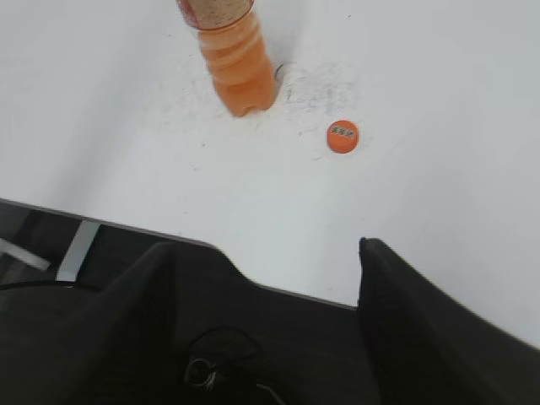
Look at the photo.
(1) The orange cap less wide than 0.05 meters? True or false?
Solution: true
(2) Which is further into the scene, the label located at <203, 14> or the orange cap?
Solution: orange cap
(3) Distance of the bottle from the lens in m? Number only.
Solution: 0.309
